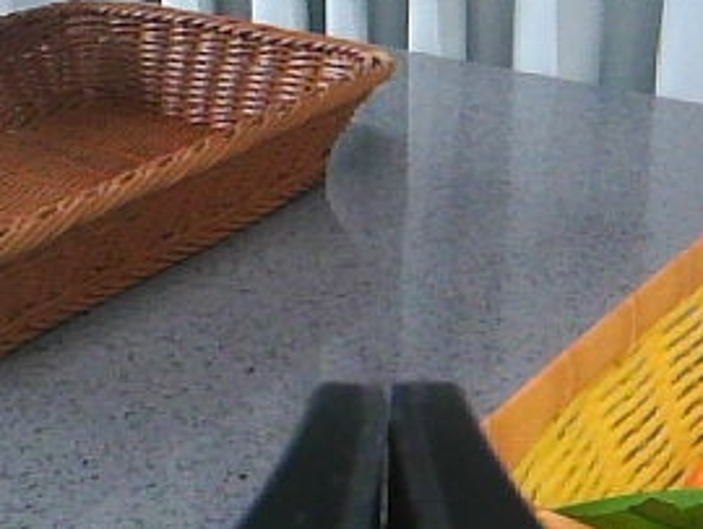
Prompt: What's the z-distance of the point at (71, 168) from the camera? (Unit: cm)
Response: Around 69.7 centimetres

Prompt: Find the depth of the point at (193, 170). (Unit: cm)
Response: Around 54.8 centimetres

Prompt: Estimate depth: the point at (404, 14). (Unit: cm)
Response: Around 93.8 centimetres

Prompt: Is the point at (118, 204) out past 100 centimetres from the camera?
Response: No

